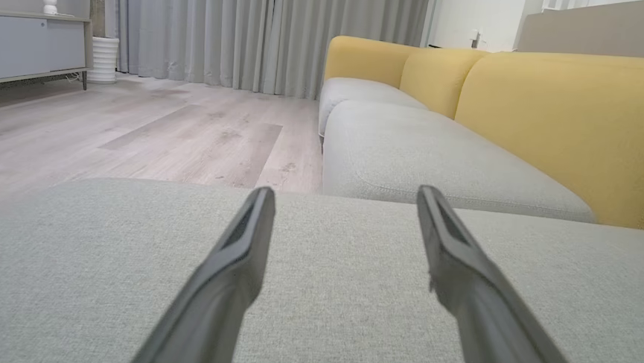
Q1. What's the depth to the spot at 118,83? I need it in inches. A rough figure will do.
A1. Close to 123 inches.

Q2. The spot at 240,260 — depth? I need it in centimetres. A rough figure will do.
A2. About 8 centimetres from the camera.

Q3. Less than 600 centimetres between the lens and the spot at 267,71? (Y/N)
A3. Y

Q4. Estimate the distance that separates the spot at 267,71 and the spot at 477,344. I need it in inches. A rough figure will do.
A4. roughly 151 inches

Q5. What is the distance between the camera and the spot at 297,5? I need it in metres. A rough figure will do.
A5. The spot at 297,5 sits about 3.45 metres away.

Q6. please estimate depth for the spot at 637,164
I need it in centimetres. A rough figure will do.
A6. The depth is 70 centimetres.

